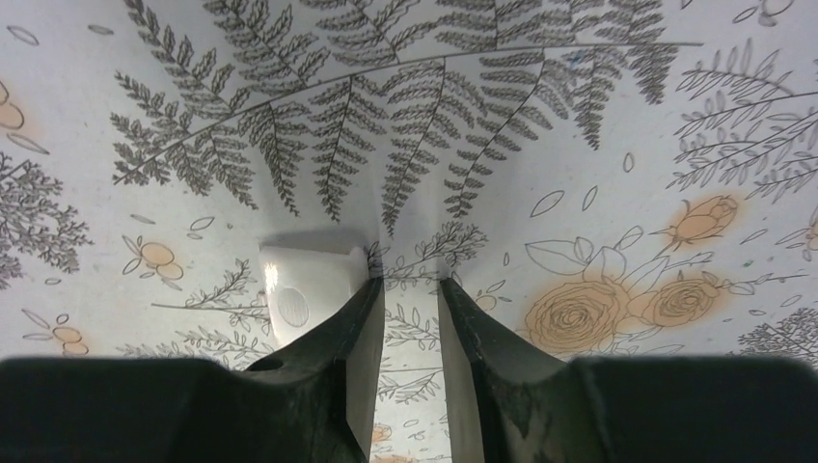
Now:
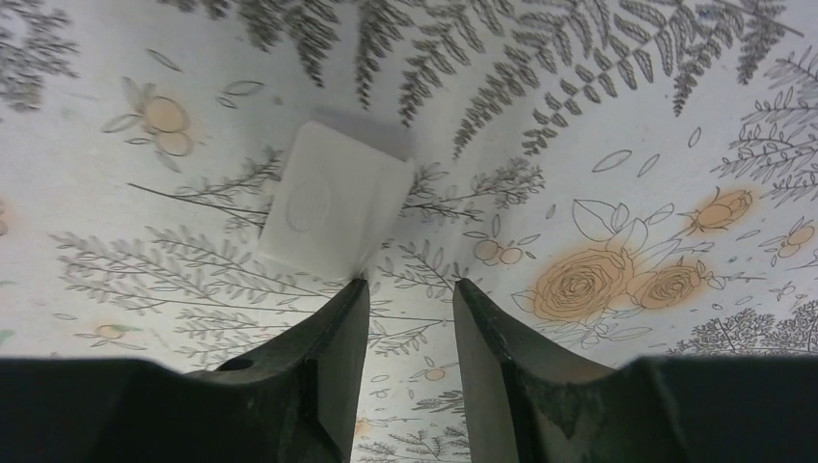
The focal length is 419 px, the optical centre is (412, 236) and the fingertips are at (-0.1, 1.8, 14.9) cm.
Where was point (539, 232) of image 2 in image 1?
[504, 278]
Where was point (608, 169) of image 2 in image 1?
[546, 211]
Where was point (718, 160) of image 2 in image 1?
[669, 176]
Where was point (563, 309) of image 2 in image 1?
[566, 340]
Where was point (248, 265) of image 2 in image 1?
[258, 347]
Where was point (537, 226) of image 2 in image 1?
[498, 273]
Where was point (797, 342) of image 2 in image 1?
out of view
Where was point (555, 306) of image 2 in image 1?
[555, 339]
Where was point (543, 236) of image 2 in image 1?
[509, 281]
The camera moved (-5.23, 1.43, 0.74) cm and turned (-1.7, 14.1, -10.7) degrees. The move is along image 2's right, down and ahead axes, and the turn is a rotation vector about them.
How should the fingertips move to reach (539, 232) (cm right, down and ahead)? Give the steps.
Same point in image 1: (504, 278)
Lens distortion: small
Without the rotation = (504, 278) rotated by (1.7, -14.1, 10.7) degrees = (392, 271)
Disparity in x = 392 - 539 = -147 px
Pixels from centre = 392 - 412 = -20 px
Depth = (focal length * move right - pixels from centre * move ahead) / disparity = (419 * (-5.23) - (-20) * 0.74) / (-147) = (-2191.37 - (-14.8)) / (-147) = -2176.57 / (-147) = 14.8 cm
Right of the camera = (x - centre x) * depth / focal length = (539 - 412) * 14.8 / 419 = 4.5 cm
Down from the camera = (y - centre y) * depth / focal length = (232 - 236) * 14.8 / 419 = -0.1 cm
From the fingertips = (right, down, depth) - fingertips = (4.5, -0.1, 14.8) - (-0.1, 1.8, 14.9) = (4.6, -1.9, -0.1) cm
Is that point where the fingertips would close? maybe
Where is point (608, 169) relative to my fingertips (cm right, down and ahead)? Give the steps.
Same point in image 1: (546, 211)
Lens distortion: small
Without the rotation = (546, 211) rotated by (1.7, -14.1, 10.7) degrees = (443, 215)
Disparity in x = 443 - 608 = -165 px
Pixels from centre = 443 - 412 = 31 px
Depth = (focal length * move right - pixels from centre * move ahead) / disparity = (419 * (-5.23) - 31 * 0.74) / (-165) = (-2191.37 - 22.94) / (-165) = -2214.31 / (-165) = 13.4 cm
Right of the camera = (x - centre x) * depth / focal length = (608 - 412) * 13.4 / 419 = 6.3 cm
Down from the camera = (y - centre y) * depth / focal length = (169 - 236) * 13.4 / 419 = -2.1 cm
From the fingertips = (right, down, depth) - fingertips = (6.3, -2.1, 13.4) - (-0.1, 1.8, 14.9) = (6.4, -3.9, -1.5) cm
Is that point where the fingertips would close? no
